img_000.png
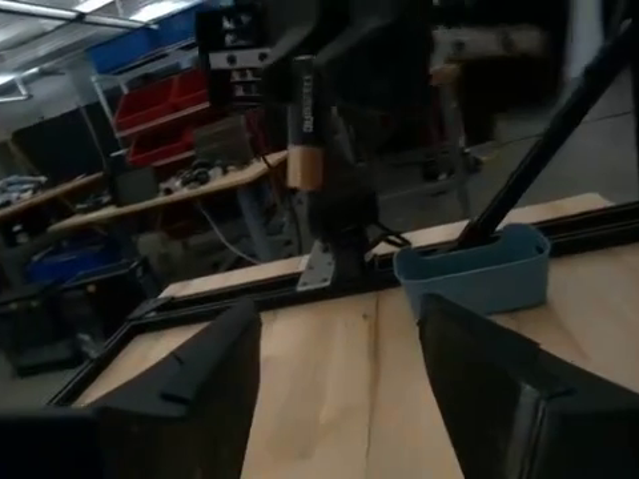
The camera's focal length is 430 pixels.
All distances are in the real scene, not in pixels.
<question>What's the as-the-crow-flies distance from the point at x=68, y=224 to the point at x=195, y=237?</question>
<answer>Around 1.04 m, point to point.</answer>
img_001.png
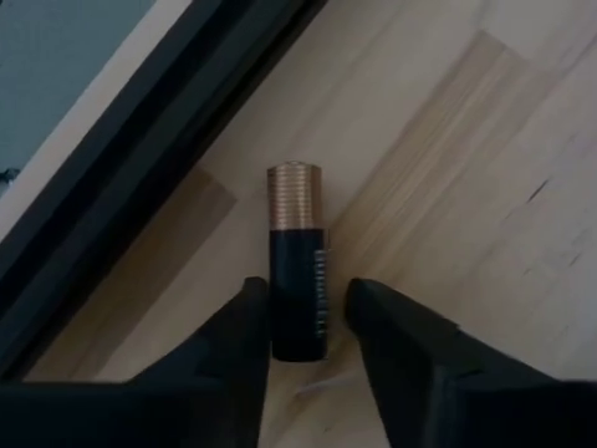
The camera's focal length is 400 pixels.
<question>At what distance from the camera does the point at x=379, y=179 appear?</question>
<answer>It's about 0.10 m away.</answer>
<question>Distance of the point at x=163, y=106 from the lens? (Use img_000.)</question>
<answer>That's 3.47 m.</answer>
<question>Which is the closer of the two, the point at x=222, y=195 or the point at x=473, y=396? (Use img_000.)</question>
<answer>It's the point at x=473, y=396.</answer>
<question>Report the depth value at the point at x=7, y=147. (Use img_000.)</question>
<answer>Approximately 3.98 m.</answer>
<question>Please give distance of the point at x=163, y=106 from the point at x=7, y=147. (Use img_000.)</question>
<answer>Around 1.83 m, point to point.</answer>
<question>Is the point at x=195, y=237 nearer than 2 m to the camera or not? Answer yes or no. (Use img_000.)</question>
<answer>No.</answer>
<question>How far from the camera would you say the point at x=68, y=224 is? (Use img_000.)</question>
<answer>Maybe 3.03 m.</answer>
